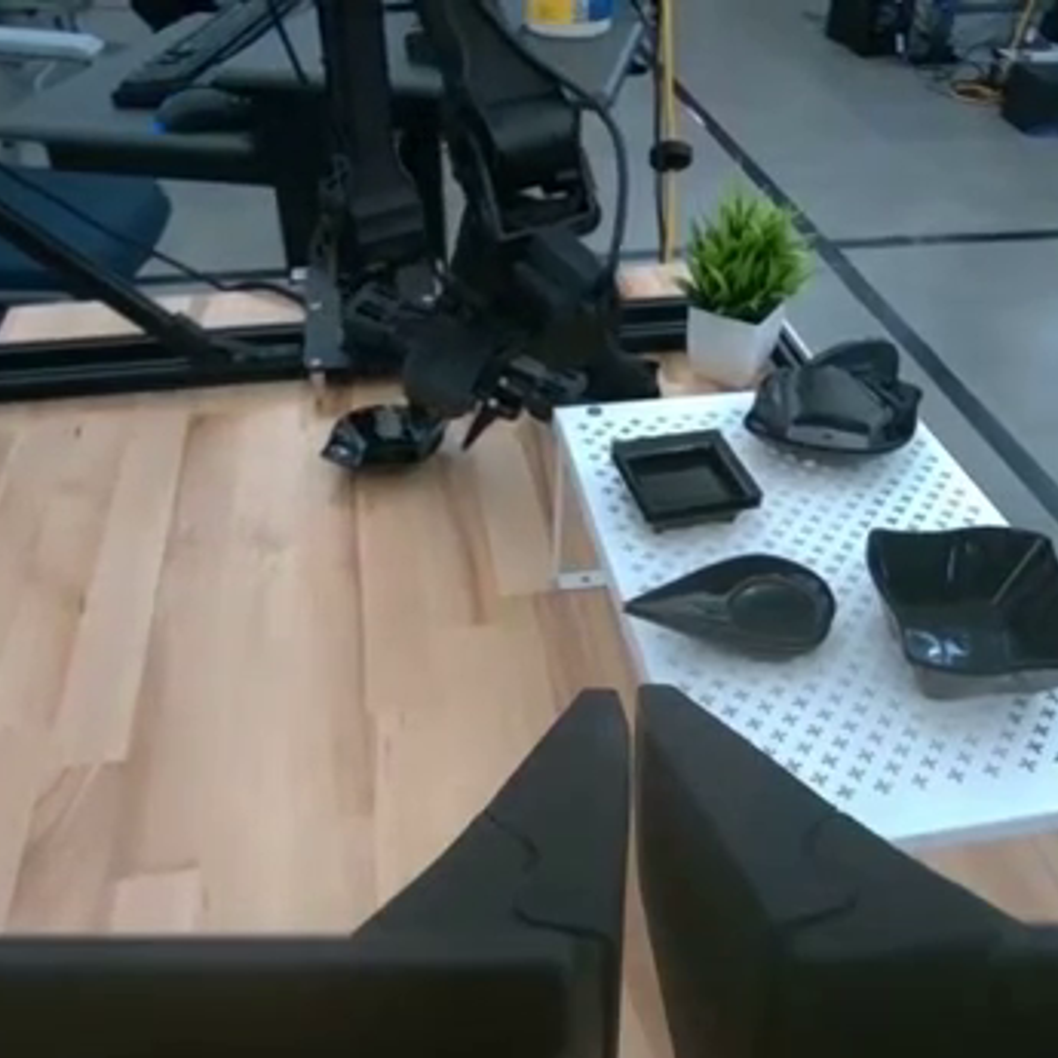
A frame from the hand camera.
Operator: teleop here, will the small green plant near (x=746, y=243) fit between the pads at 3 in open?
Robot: nope
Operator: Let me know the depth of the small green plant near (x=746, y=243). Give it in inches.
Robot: It's about 31.9 in away.
